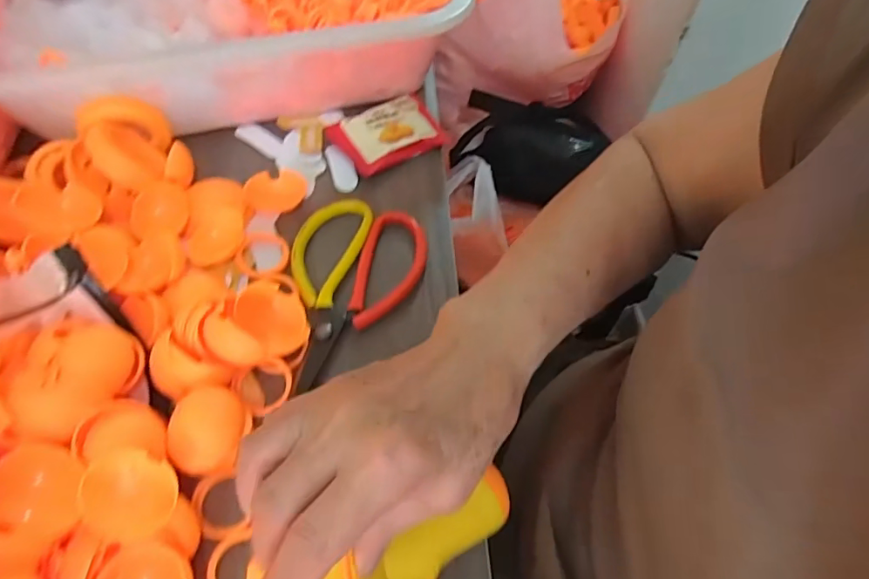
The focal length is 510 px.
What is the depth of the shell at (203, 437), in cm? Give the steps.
Edge pixels: (208, 386), (208, 476)
Physical size ≈ 4.9 cm
Size in pixels = 476 - 386 = 90 px
Depth = focal length * physical size / size in pixels = 510 * 4.9 / 90 = 27.8 cm
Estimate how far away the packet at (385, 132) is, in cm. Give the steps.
Edge pixels: (338, 148), (429, 111)
Physical size ≈ 8.0 cm
Size in pixels = sqrt((429 - 338)^2 + (148 - 111)^2) = 98 px
Depth = focal length * physical size / size in pixels = 510 * 8.0 / 98 = 41.6 cm
